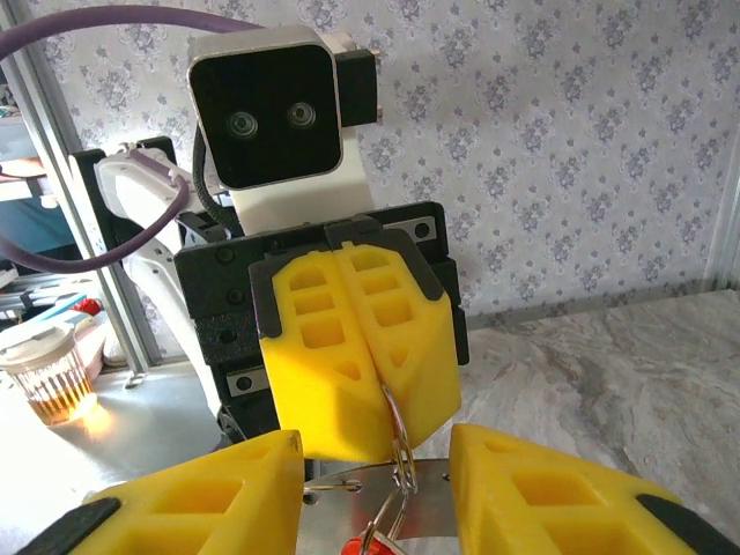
what's the real distance pixel (x=281, y=422) to pixel (x=517, y=509)
=> ~0.070 m
camera to pixel (x=80, y=79) distance pls
=> About 0.587 m from the camera.
From where this photo was taken, how far away is pixel (x=446, y=505)?
=> Somewhere near 0.095 m.
